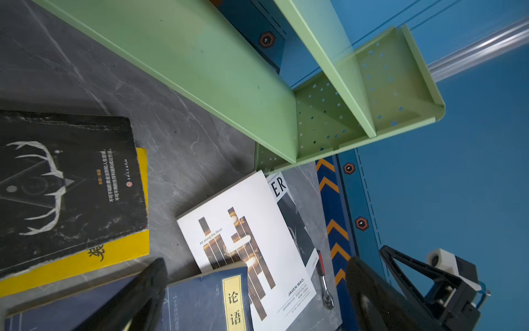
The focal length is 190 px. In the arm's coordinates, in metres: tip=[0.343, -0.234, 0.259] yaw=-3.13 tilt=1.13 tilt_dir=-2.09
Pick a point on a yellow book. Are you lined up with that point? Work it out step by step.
Yellow book: pixel (129, 247)
Where the gripper would land if lowered vertically: (122, 261)
Error right in the picture ≈ 0.004 m
Error up in the picture ≈ 0.016 m
Picture right, in the arm's axes = (cos(yaw), sin(yaw)) = (cos(-3.13), sin(-3.13)) = (-1.000, -0.012)
Picture up, in the arm's axes = (-sin(yaw), cos(yaw)) = (0.012, -1.000)
Move = error right · picture right + error up · picture up = 0.004 · (-1.000, -0.012) + 0.016 · (0.012, -1.000) = (-0.004, -0.016) m
Target = tip + move = (0.343, -0.234) + (-0.004, -0.016) = (0.339, -0.250) m
Length of the move = √((-0.004)² + (-0.016)²) = 0.016 m
Lined up (within 0.02 m)? 0.016 < 0.02, so yes
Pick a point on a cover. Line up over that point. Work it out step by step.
Cover: pixel (72, 199)
Where the gripper would land if lowered vertically: (122, 261)
Error right in the picture ≈ -0.067 m
Error up in the picture ≈ 0.061 m
Picture right, in the arm's axes = (cos(yaw), sin(yaw)) = (cos(-3.13), sin(-3.13)) = (-1.000, -0.012)
Picture up, in the arm's axes = (-sin(yaw), cos(yaw)) = (0.012, -1.000)
Move = error right · picture right + error up · picture up = -0.067 · (-1.000, -0.012) + 0.061 · (0.012, -1.000) = (0.068, -0.060) m
Target = tip + move = (0.343, -0.234) + (0.068, -0.060) = (0.411, -0.294) m
Length of the move = √(0.068² + (-0.060)²) = 0.091 m
Lined up before the move (within 0.02 m)? 0.091 ≥ 0.02, so no
